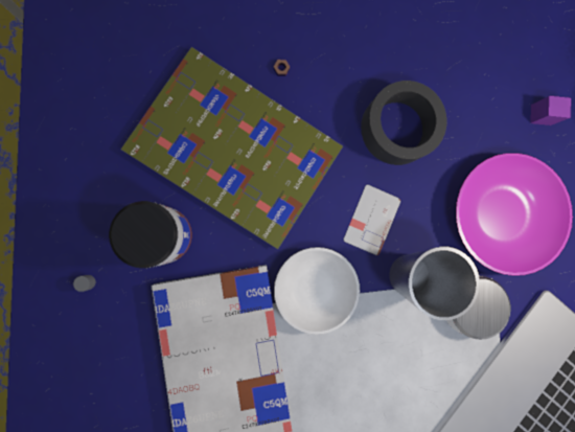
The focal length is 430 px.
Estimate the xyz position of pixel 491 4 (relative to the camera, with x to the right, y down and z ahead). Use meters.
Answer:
(0.304, -0.313, 0.633)

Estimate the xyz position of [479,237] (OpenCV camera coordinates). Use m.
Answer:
(0.273, 0.032, 0.606)

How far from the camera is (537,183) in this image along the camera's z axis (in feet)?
1.99

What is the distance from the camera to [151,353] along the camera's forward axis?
571 millimetres

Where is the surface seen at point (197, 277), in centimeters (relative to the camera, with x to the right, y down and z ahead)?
(-12.1, 8.3, 57.9)

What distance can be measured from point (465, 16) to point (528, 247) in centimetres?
34.9

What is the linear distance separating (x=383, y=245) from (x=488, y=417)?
27.8cm

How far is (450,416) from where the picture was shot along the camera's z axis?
1.917 ft

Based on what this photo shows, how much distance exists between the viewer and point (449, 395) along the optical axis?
0.60 metres

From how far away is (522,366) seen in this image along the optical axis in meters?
0.59

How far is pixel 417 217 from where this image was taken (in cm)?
60.7

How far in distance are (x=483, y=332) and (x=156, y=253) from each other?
433 mm

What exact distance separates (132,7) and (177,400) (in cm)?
52.5

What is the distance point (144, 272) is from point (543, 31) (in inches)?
26.56

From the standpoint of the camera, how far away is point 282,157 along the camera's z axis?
583 mm

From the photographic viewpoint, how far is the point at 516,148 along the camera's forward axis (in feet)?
2.05

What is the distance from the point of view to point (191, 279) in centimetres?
55.7

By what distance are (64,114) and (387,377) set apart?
56.4cm
